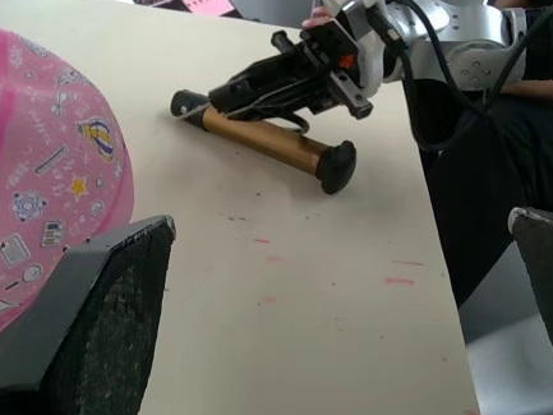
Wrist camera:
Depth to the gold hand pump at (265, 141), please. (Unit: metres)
0.429
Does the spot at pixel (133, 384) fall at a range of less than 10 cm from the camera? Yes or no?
Yes
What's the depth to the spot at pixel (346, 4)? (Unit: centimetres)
30.5
